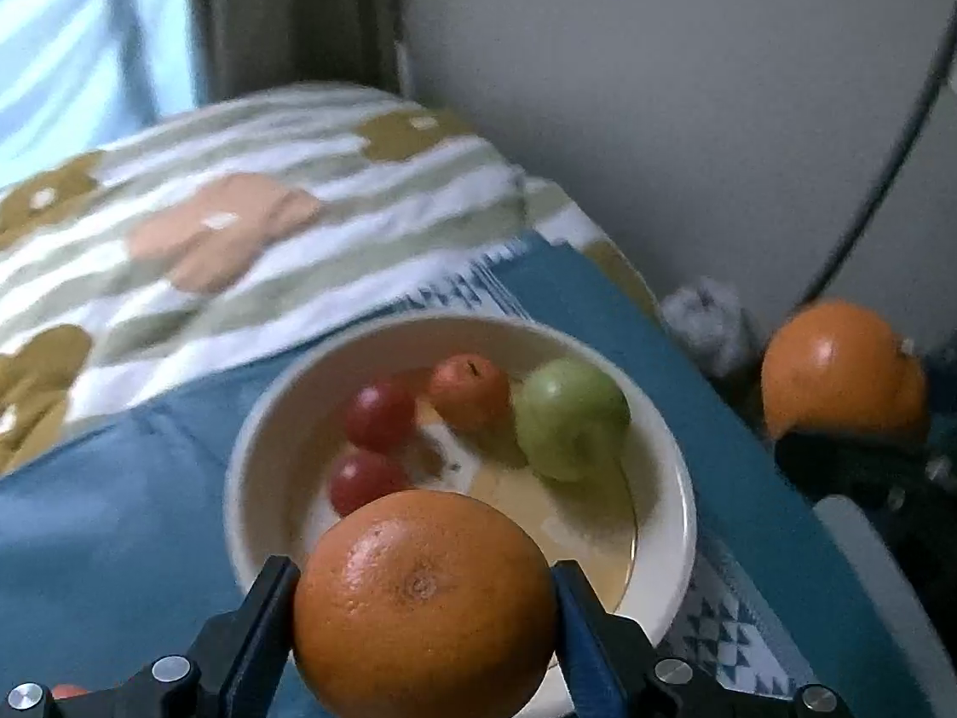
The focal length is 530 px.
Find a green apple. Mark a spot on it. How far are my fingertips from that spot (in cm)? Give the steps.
Where the fingertips would meet: pixel (423, 571), depth ~ 13.1 cm
Green apple: pixel (572, 418), depth ~ 21.6 cm
Ahead = object depth - fingertip depth = 21.6 - 13.1 = 8.5 cm
Right of the fingertips ~ 6.3 cm
Down from the fingertips ~ -4.2 cm
Distance = sqrt(ahead**2 + right**2 + down**2) = sqrt(8.5**2 + 6.3**2 + (-4.2)**2) = 11.4 cm
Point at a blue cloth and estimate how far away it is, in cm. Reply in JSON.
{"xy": [51, 72], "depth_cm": 81.4}
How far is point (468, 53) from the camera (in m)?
0.930
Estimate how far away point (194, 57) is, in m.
0.983
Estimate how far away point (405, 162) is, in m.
0.767
